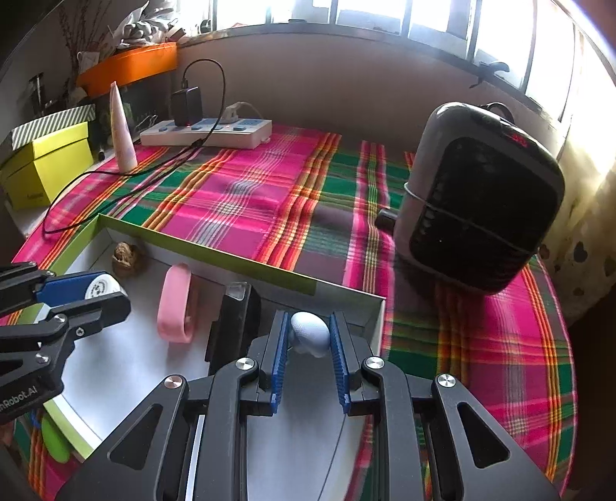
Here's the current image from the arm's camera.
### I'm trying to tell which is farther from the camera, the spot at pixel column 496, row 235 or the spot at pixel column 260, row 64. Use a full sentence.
Of the spot at pixel column 496, row 235 and the spot at pixel column 260, row 64, the one sitting further away is the spot at pixel column 260, row 64.

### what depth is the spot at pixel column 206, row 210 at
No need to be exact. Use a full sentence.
The spot at pixel column 206, row 210 is at a depth of 21 cm.

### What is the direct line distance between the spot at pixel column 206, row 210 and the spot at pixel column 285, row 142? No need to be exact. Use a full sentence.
The direct distance between the spot at pixel column 206, row 210 and the spot at pixel column 285, row 142 works out to 19 cm.

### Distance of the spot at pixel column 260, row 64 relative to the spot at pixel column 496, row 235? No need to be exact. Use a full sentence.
The estimated distance from the spot at pixel column 260, row 64 to the spot at pixel column 496, row 235 is 51 cm.

